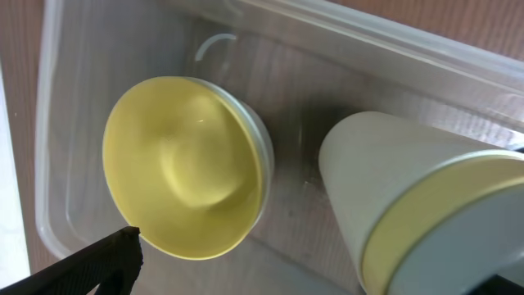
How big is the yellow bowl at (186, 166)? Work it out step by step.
Real span ~ 12.1 cm
Opposite edges: (153, 77), (217, 255)
Apparent span = sqrt((217 - 153)**2 + (255 - 77)**2) = 189 px
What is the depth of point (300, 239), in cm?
21.9
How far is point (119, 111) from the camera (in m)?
0.176
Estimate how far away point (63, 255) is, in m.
0.346
